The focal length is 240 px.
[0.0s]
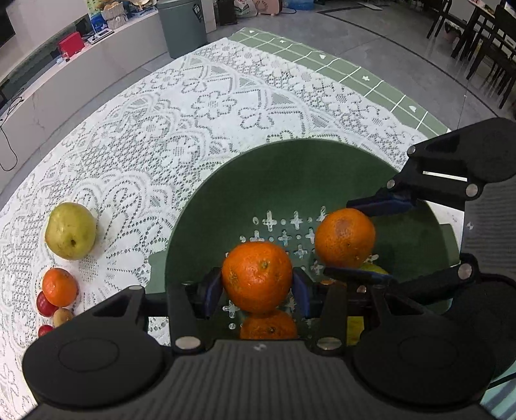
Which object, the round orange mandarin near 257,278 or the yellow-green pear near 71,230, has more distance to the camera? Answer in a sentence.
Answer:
When the round orange mandarin near 257,278 and the yellow-green pear near 71,230 are compared by camera distance, the farther is the yellow-green pear.
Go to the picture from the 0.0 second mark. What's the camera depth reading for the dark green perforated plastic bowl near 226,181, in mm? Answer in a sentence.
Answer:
Relative to the camera, the dark green perforated plastic bowl near 226,181 sits at a depth of 176 millimetres.
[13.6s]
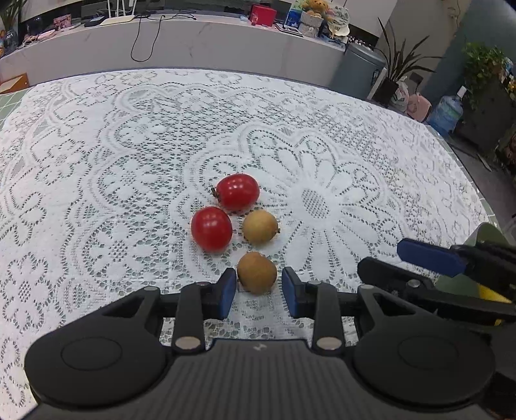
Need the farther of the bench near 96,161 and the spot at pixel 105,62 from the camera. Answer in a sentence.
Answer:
Ranking the bench near 96,161 and the spot at pixel 105,62 by depth, the farther comes out as the spot at pixel 105,62.
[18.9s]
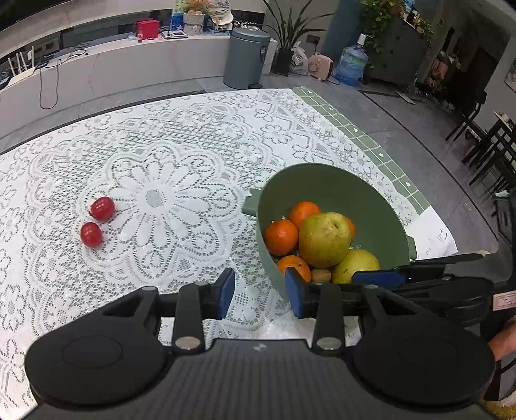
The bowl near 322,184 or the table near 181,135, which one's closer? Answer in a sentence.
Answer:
From the camera's viewpoint, the closer of the table near 181,135 and the bowl near 322,184 is the bowl.
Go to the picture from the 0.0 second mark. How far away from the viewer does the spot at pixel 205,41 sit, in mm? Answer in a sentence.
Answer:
The spot at pixel 205,41 is at a depth of 1145 millimetres.
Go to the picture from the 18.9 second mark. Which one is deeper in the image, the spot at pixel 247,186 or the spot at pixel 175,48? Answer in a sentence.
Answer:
Of the two, the spot at pixel 175,48 and the spot at pixel 247,186, the farther is the spot at pixel 175,48.
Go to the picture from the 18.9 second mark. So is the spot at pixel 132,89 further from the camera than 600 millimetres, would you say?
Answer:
yes
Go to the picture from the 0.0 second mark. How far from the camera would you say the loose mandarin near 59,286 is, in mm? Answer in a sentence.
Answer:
Looking through the camera, the loose mandarin near 59,286 is about 180 millimetres away.
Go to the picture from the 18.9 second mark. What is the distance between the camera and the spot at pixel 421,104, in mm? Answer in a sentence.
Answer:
The spot at pixel 421,104 sits 2732 millimetres from the camera.
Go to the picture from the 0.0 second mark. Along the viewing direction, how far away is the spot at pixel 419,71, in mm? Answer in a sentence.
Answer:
From the lens, the spot at pixel 419,71 is about 1136 millimetres away.
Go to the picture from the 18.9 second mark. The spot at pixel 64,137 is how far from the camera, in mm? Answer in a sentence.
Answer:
In camera coordinates, the spot at pixel 64,137 has a depth of 350 millimetres.
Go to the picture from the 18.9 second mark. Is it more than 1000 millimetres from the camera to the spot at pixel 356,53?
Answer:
yes
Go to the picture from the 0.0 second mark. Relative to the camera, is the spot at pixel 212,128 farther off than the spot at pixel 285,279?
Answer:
yes
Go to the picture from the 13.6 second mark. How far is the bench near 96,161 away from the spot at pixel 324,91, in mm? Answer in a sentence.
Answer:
From the bench near 96,161 to the spot at pixel 324,91 it is 403 millimetres.
